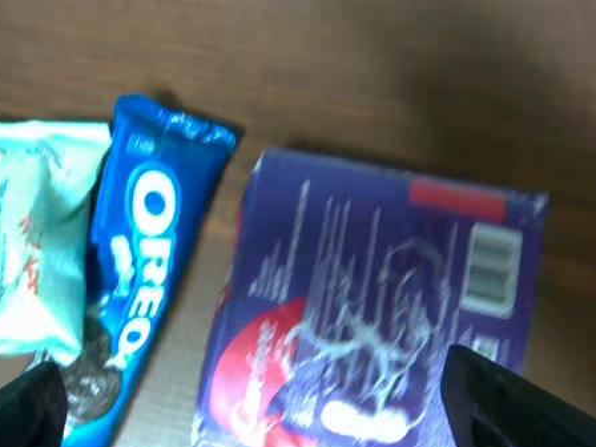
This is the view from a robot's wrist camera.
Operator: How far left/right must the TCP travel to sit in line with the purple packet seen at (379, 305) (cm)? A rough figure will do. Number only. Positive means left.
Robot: -5
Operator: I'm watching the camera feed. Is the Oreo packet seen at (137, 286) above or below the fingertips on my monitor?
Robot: Above.
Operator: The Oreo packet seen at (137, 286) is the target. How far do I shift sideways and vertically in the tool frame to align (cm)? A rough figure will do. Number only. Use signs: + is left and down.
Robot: 5, 3
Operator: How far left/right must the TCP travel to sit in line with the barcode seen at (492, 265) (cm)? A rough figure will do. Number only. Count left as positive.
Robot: -9
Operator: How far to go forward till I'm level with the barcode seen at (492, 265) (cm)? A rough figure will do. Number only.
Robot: 7
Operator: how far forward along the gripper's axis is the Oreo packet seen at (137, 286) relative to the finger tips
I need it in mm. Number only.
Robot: 102
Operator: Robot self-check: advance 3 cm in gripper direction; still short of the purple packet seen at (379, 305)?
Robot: Yes.
